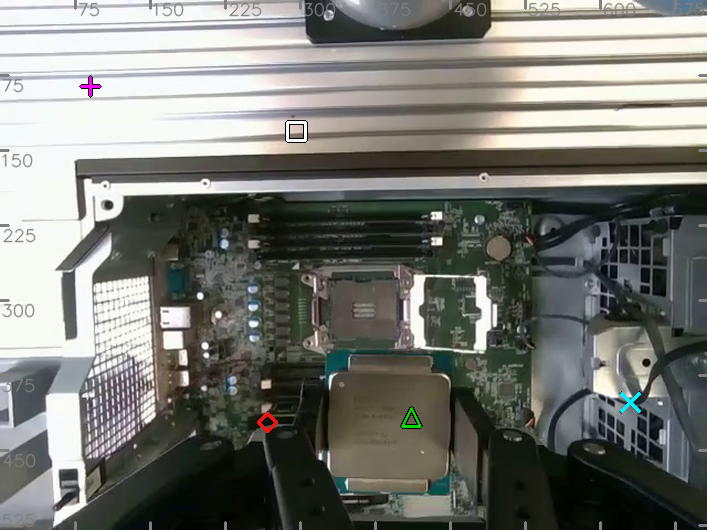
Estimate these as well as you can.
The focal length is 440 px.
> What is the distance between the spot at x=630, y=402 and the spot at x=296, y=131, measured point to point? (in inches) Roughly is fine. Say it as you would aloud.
Thirteen inches
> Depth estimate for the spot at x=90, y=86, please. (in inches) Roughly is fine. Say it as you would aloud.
Fifteen inches
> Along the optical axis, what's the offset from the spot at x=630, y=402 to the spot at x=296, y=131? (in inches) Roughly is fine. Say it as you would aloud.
Three inches
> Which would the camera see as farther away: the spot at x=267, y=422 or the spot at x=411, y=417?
The spot at x=267, y=422
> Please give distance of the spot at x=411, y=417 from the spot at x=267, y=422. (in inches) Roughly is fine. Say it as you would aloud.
Ten inches
